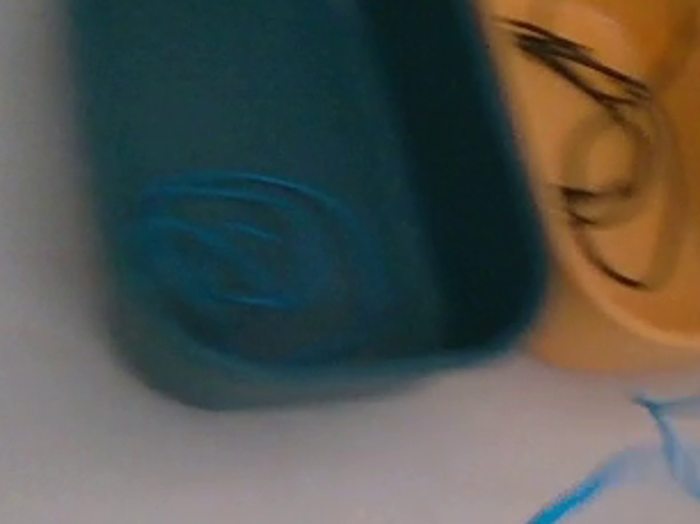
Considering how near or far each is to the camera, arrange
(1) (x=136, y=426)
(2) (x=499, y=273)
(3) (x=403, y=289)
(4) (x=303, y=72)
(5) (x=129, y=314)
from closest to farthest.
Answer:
(5) (x=129, y=314) → (1) (x=136, y=426) → (2) (x=499, y=273) → (3) (x=403, y=289) → (4) (x=303, y=72)

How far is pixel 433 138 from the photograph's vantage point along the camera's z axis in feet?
1.280

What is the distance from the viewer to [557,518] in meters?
0.357

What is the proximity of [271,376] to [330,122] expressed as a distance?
169 millimetres

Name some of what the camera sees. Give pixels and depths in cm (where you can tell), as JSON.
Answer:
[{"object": "black cables", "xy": [623, 108]}, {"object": "coiled blue cable", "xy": [232, 250]}, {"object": "teal bin", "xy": [492, 245], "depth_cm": 35.6}]

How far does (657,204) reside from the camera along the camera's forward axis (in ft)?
1.546

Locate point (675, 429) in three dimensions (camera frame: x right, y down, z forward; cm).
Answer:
(15.2, 7.8, 40.9)

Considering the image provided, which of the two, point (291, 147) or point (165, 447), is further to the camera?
point (291, 147)

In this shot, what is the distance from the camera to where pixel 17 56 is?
1.172ft

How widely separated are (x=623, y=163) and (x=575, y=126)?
0.032 meters

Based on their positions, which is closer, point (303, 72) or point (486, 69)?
point (486, 69)

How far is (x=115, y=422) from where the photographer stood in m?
0.304

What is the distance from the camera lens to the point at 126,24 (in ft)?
1.252

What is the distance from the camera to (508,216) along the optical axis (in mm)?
349

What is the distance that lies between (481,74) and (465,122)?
0.065 feet

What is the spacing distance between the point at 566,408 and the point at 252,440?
0.146 metres

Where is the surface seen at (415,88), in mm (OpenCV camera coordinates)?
(29, -75, 403)

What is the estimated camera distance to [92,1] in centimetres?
38.0
